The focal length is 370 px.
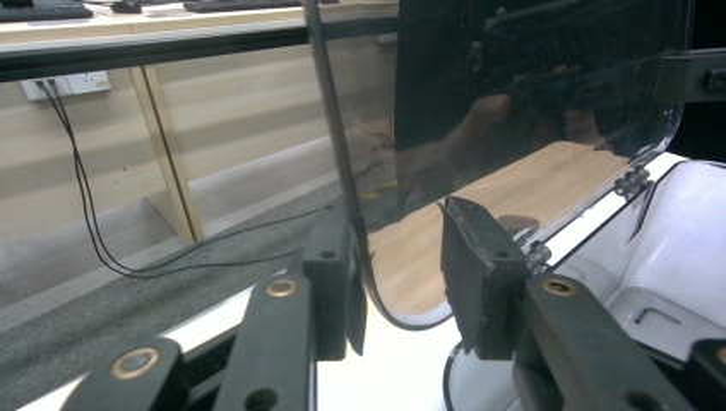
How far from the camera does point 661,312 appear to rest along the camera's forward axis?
0.794ft

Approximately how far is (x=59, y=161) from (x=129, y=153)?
0.166 metres

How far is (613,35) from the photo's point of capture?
185 millimetres

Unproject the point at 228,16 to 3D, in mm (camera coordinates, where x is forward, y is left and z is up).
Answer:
(1093, 400, 561)

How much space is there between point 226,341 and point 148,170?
1256mm

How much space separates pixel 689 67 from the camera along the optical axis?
196 millimetres

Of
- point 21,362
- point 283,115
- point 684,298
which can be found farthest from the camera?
point 283,115

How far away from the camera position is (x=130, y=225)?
142.2cm

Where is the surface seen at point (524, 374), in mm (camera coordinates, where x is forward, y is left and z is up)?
(72, -31, -33)

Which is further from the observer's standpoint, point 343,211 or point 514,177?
point 514,177

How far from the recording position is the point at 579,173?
0.631 feet

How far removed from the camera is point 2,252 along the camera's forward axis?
1.274 metres

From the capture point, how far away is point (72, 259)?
49.78 inches

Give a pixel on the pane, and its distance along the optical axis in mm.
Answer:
[514,95], 161 mm

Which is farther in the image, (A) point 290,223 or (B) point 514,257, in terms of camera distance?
(A) point 290,223

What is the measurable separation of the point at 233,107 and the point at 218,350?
129.6 cm

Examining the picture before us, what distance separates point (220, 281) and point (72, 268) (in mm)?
507

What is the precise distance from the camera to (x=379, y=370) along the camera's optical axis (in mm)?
204
